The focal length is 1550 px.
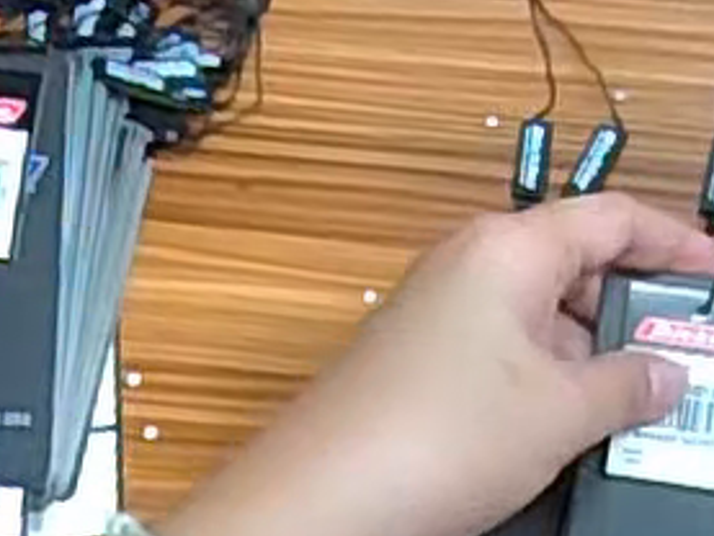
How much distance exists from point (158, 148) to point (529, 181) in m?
0.11

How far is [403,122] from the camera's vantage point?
483 mm

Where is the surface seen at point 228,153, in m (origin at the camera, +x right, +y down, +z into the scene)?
(-0.039, -0.034, 0.481)

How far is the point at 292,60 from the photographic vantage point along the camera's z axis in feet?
1.64

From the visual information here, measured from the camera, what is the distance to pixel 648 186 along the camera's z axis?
45.2 centimetres

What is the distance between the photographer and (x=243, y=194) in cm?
47.0

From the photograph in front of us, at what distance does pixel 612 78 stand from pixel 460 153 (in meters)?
0.05

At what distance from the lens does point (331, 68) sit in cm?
49.7

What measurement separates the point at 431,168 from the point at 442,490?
174mm

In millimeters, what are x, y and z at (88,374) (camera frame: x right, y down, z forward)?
(-73, 30, 430)

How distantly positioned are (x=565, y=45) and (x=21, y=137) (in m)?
0.17

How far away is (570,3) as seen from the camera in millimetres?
496

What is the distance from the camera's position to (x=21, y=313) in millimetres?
400

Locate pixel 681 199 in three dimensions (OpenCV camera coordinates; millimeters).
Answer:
(95, -20, 449)

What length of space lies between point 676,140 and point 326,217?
10.7 centimetres

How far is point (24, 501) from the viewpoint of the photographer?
396 millimetres

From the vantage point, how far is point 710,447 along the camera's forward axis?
0.38 m
